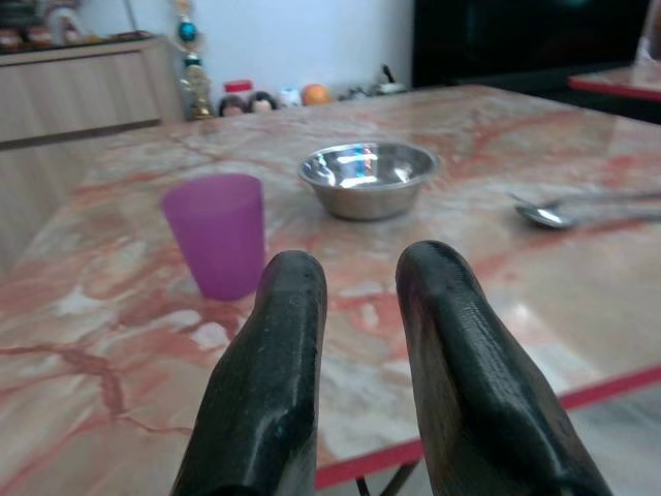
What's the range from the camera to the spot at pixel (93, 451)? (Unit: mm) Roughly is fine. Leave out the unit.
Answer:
230
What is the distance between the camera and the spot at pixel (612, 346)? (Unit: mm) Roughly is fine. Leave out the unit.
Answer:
266
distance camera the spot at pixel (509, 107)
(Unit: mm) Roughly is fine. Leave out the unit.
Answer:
832
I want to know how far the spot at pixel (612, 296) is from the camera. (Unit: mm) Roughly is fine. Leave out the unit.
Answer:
307
